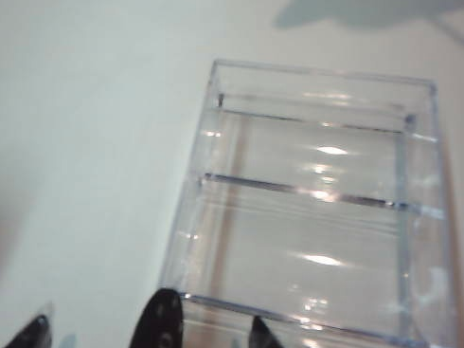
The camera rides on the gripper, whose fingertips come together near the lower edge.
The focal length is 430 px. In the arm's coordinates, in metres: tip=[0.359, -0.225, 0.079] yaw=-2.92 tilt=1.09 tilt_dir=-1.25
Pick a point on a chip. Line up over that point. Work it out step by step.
Chip: at (157, 343)
Where the gripper would land: (152, 337)
Gap right in the picture ≈ 0.000 m
Gap up in the picture ≈ 0.000 m
Picture right, in the arm's axes = (cos(yaw), sin(yaw)) = (cos(-2.92), sin(-2.92)) = (-0.976, -0.220)
Picture up, in the arm's axes = (-sin(yaw), cos(yaw)) = (0.220, -0.976)
Move = gap right × picture right + gap up × picture up = 0.000 × (-0.976, -0.220) + 0.000 × (0.220, -0.976) = (0.000, 0.000) m
Goal = tip + move = (0.359, -0.225) + (0.000, 0.000) = (0.359, -0.225) m
Length of the move = √(0.000² + 0.000²) = 0.000 m
Lined up before the move (within 0.02 m)? 0.000 < 0.02, so yes
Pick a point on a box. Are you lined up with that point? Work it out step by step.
Box: at (323, 216)
Where the gripper would land: (152, 337)
Gap right in the picture ≈ 0.048 m
Gap up in the picture ≈ 0.046 m
Picture right, in the arm's axes = (cos(yaw), sin(yaw)) = (cos(-2.92), sin(-2.92)) = (-0.976, -0.220)
Picture up, in the arm's axes = (-sin(yaw), cos(yaw)) = (0.220, -0.976)
Move = gap right × picture right + gap up × picture up = 0.048 × (-0.976, -0.220) + 0.046 × (0.220, -0.976) = (-0.037, -0.055) m
Goal = tip + move = (0.359, -0.225) + (-0.037, -0.055) = (0.322, -0.280) m
Length of the move = √((-0.037)² + (-0.055)²) = 0.066 m
Lined up (within 0.02 m)? 0.066 ≥ 0.02, so no
